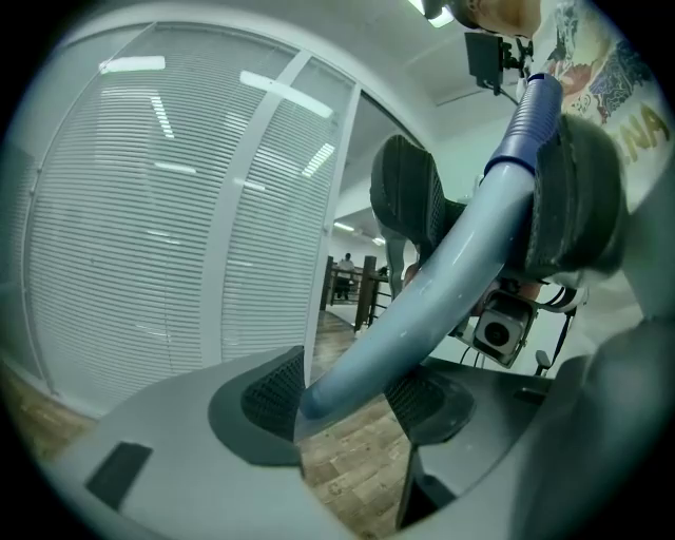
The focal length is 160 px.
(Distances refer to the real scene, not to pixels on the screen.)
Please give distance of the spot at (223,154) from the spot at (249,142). I'd say 12.9cm.
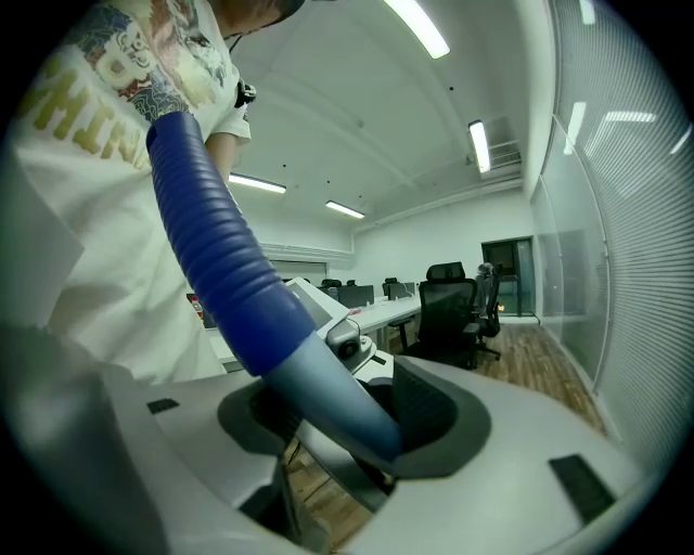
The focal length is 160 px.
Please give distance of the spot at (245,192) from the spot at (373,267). I'd say 429.7cm.
